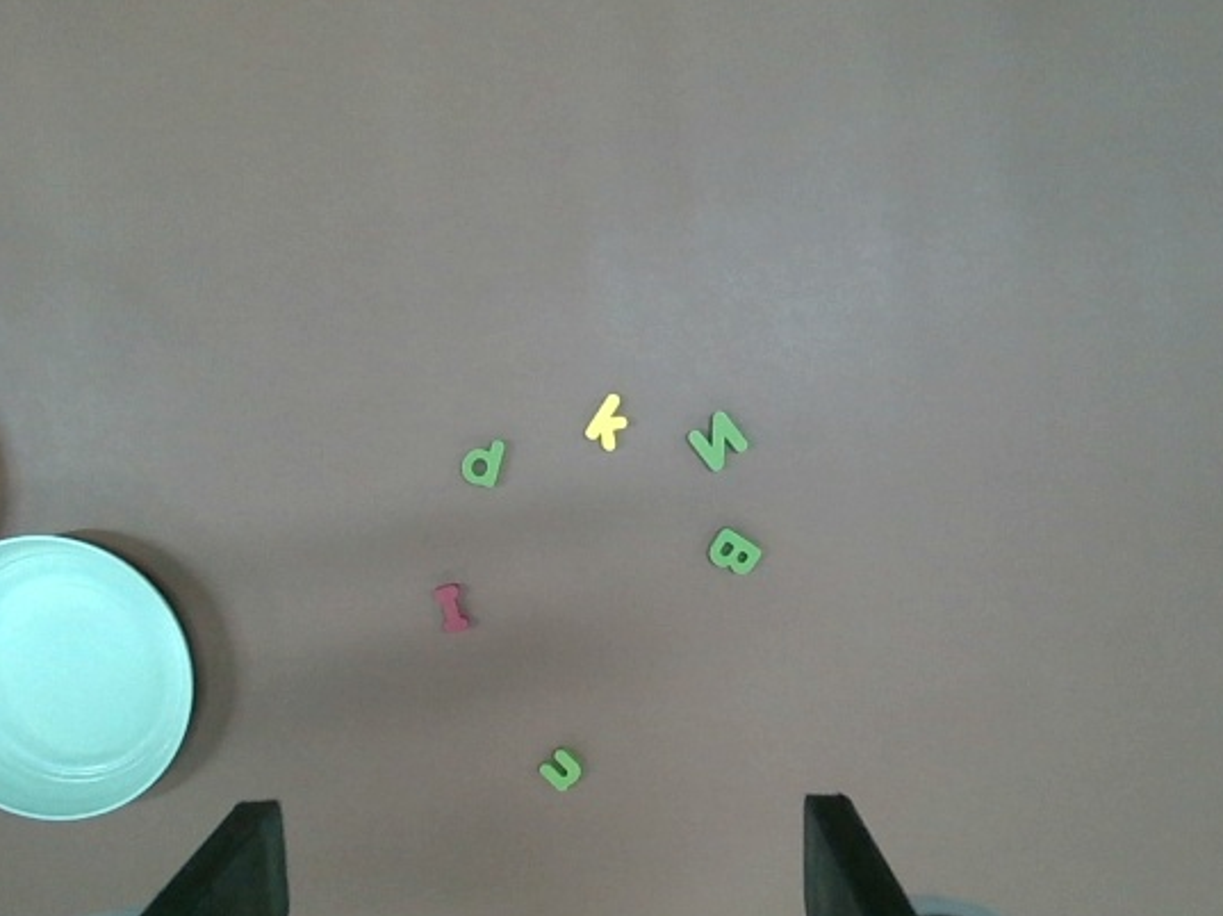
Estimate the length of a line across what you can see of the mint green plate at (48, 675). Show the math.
Physical span ≈ 19.8 cm
Edges: (50, 536), (50, 819)
Span in pixels = 819 - 536 = 283 px
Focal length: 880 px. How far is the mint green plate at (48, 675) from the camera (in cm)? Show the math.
Depth = focal length * physical span / span in pixels = 880 * 19.8 / 283 = 61.6 cm
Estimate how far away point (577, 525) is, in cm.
59.4
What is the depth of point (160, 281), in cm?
58.8
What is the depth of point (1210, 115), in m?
0.552
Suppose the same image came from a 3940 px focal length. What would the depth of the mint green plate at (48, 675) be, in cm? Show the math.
Depth = focal length * physical span / span in pixels = 3940 * 19.8 / 283 = 275.7 cm
